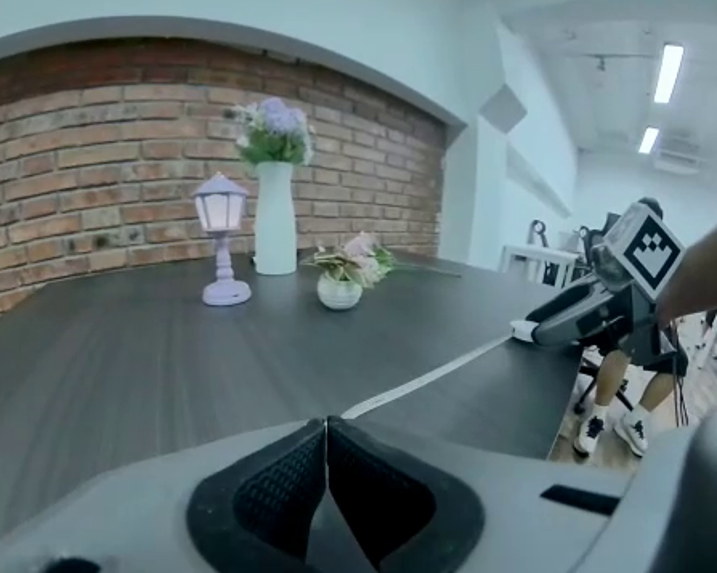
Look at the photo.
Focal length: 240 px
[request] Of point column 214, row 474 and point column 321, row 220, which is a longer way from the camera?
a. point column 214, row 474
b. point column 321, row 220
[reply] b. point column 321, row 220
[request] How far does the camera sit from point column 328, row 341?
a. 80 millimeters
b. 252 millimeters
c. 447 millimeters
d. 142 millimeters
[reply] b. 252 millimeters
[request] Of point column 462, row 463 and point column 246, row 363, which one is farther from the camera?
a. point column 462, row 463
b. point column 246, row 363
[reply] b. point column 246, row 363
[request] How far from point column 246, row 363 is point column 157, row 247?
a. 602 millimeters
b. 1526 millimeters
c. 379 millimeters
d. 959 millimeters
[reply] a. 602 millimeters
